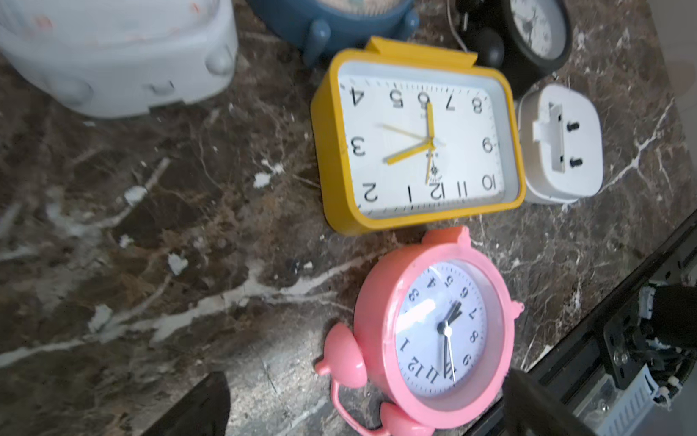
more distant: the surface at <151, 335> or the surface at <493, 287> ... the surface at <493, 287>
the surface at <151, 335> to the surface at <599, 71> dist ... 499 mm
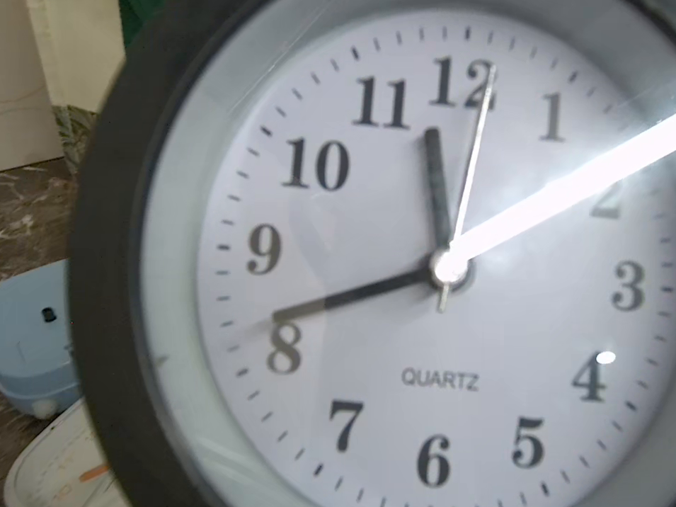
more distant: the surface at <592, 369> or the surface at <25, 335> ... the surface at <25, 335>
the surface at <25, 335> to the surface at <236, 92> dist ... 303 mm
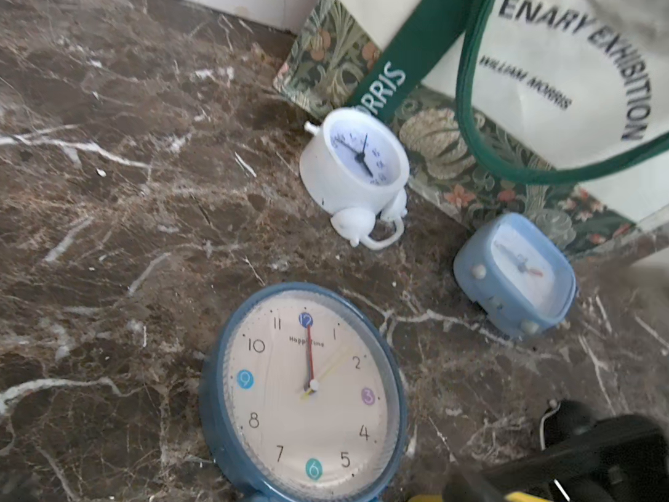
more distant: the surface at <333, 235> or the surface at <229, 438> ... the surface at <333, 235>
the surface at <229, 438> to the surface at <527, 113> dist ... 324 mm
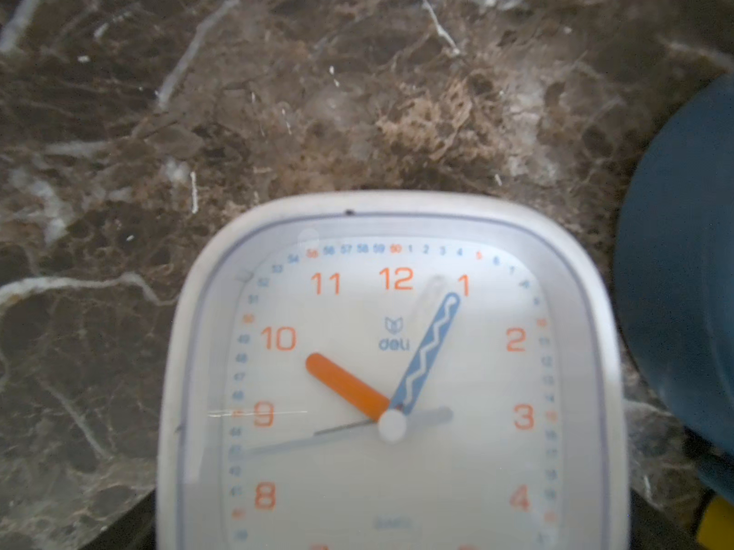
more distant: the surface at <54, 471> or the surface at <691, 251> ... the surface at <54, 471>
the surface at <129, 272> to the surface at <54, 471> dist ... 68 mm
